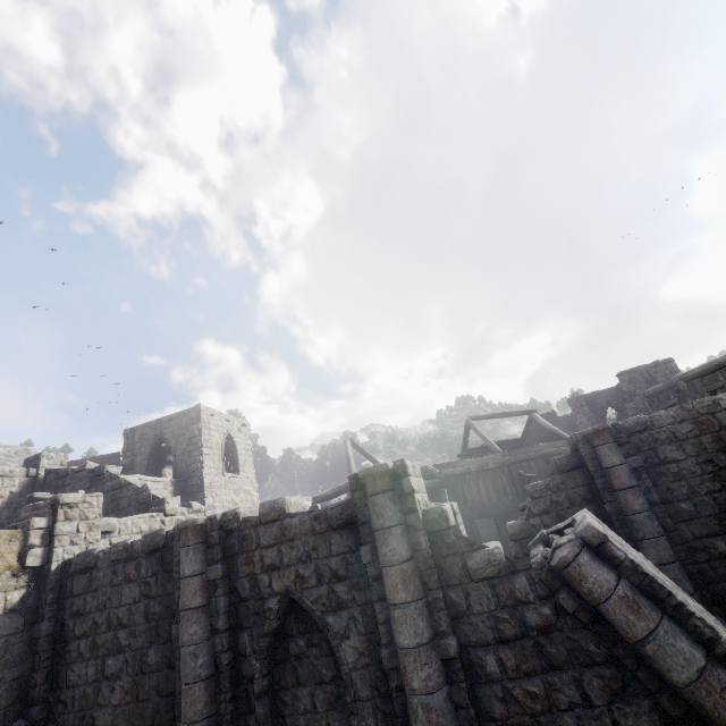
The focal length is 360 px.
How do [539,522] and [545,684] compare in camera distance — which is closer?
[545,684]

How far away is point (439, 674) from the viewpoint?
593 cm

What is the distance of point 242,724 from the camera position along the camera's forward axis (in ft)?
23.2

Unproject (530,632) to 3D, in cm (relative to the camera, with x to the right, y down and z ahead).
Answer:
(279, 449, 604)

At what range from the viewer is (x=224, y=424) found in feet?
84.4

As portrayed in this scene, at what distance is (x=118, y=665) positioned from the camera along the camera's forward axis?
8336 mm

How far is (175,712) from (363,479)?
20.8 feet

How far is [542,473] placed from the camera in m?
21.4

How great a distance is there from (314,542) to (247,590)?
1.86 metres

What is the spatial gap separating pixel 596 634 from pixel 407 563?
10.0 ft

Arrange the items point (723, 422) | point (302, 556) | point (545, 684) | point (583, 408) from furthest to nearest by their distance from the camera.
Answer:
1. point (583, 408)
2. point (723, 422)
3. point (302, 556)
4. point (545, 684)

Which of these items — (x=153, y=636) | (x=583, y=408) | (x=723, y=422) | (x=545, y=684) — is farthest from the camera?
(x=583, y=408)

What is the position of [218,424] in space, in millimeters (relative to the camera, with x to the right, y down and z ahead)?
(-9986, 4268, 25062)

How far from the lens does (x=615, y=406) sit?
32.2 m

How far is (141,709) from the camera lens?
25.7ft

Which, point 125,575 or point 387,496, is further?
point 125,575

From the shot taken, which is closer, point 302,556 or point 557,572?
point 557,572

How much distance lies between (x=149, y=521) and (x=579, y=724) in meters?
13.2

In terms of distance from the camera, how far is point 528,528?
1070 cm

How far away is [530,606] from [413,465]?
10.2 feet

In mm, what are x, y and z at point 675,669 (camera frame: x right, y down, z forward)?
(4315, 4236, 5012)

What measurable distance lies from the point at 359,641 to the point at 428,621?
1.55 meters

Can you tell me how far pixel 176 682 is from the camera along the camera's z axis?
753 centimetres
